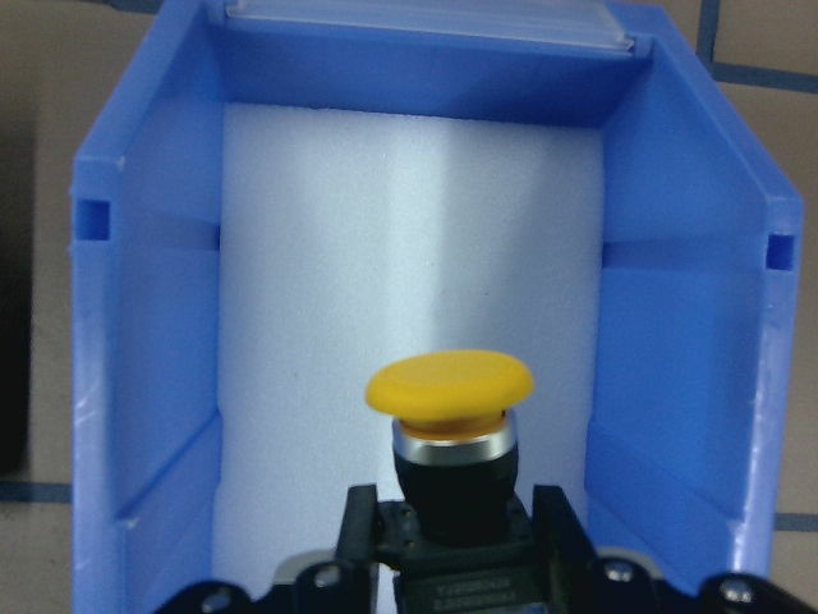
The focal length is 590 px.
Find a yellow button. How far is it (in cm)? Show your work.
Pixel: (458, 389)
Edges: (367, 392), (531, 392)
Size in pixels = 531 − 367 = 164 px
Physical size ≈ 4.2 cm
Distance from the camera = focal length × physical size ÷ size in pixels = 590 × 4.2 ÷ 164 = 15.1 cm
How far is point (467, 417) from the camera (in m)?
0.142
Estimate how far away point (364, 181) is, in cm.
26.8
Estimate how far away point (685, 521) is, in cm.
20.7
